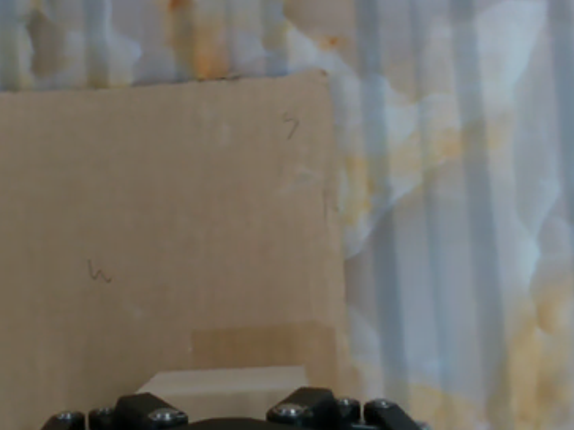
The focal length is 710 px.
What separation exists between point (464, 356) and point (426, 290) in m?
0.031

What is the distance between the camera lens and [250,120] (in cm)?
30.8

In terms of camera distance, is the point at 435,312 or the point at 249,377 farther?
the point at 435,312

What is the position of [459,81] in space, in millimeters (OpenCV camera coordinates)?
(74, -57, 315)

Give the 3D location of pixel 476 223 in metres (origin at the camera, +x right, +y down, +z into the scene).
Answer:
(0.080, 0.004, 0.310)

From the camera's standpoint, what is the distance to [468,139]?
1.026 ft

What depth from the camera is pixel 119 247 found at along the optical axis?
303mm

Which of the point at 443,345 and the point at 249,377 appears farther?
the point at 443,345

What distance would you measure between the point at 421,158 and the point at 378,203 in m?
0.026

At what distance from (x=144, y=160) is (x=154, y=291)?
0.187ft

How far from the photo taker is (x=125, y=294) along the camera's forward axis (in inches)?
11.86

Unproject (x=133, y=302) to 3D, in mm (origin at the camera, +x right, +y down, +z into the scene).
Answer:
(-65, 38, 301)

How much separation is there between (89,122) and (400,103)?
0.136 metres

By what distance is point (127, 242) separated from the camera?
0.995 feet

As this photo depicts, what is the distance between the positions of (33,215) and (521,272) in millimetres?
209

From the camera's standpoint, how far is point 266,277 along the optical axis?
0.991ft

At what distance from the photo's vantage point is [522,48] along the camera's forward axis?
316 millimetres

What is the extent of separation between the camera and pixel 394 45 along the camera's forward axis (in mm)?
316

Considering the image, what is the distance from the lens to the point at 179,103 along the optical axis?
30.9cm

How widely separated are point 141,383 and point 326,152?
0.126 metres
